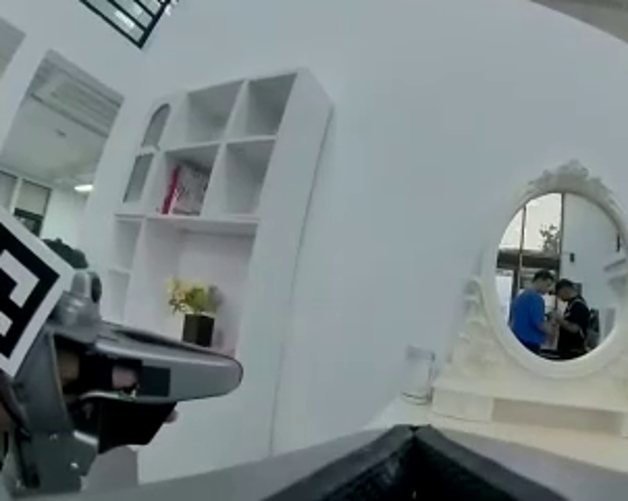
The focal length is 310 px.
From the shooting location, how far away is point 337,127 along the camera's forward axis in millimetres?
1354

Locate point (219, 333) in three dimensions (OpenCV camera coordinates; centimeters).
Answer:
(-42.7, 35.8, 140.4)

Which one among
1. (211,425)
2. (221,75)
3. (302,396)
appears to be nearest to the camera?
(211,425)

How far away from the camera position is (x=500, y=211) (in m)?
0.922

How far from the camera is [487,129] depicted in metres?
1.008

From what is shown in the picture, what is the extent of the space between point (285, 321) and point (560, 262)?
1033mm

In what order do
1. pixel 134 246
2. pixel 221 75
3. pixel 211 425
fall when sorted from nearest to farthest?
pixel 211 425, pixel 134 246, pixel 221 75

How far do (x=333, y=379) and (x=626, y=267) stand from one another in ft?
3.612

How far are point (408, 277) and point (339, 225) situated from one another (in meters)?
0.351

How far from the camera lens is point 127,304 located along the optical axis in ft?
4.625

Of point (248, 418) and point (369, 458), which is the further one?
point (248, 418)

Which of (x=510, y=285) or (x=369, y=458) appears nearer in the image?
(x=369, y=458)

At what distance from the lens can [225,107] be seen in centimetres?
155.7

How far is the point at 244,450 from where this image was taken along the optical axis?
105.4 cm

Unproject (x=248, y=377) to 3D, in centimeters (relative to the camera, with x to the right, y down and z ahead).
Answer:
(-24.1, 43.1, 107.4)

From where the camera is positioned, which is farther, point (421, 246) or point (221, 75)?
point (221, 75)

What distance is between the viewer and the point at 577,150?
821mm

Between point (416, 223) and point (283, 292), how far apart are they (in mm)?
566

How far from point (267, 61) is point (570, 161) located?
1.647 meters

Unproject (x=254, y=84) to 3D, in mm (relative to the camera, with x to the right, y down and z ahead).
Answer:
(-283, -714, 1340)

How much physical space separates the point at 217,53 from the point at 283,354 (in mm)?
1947

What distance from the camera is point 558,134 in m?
0.867

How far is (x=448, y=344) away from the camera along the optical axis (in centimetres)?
91.7
